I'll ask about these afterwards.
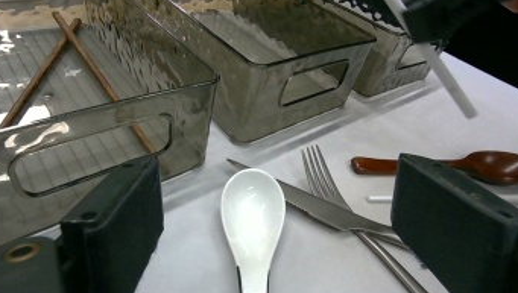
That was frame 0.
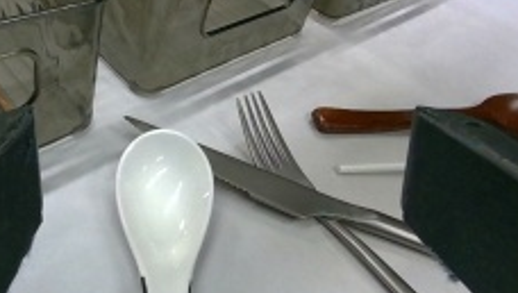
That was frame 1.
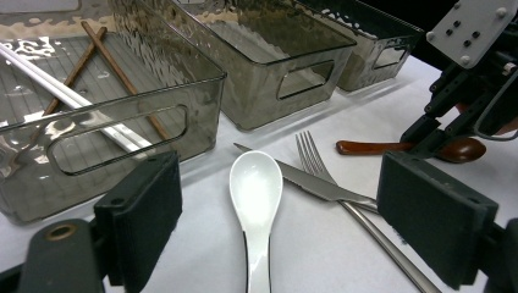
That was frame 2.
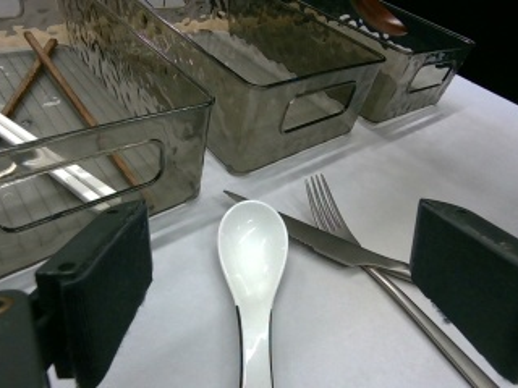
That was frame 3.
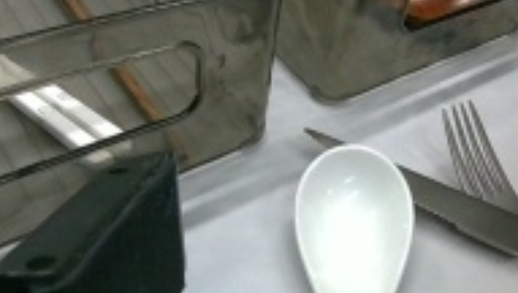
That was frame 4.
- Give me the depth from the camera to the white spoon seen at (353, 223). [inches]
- Maybe 8.3 in.
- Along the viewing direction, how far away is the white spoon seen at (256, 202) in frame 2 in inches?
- Depth: 8.2 in.
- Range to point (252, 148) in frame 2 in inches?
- I'd estimate 10.0 in.
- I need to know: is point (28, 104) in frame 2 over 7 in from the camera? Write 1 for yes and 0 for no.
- 1
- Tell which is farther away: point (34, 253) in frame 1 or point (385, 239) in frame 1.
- Point (385, 239) in frame 1 is the farther one.
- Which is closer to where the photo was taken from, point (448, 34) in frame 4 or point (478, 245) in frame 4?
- Point (478, 245) in frame 4 is closer to the camera.
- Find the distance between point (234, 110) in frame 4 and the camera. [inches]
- Approximately 8.8 in.
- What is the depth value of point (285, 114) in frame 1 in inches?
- Depth: 11.4 in.
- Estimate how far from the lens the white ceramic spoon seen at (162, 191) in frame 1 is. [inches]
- That's 8.4 in.
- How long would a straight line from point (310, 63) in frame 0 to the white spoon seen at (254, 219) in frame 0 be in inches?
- 5.1 in or so.
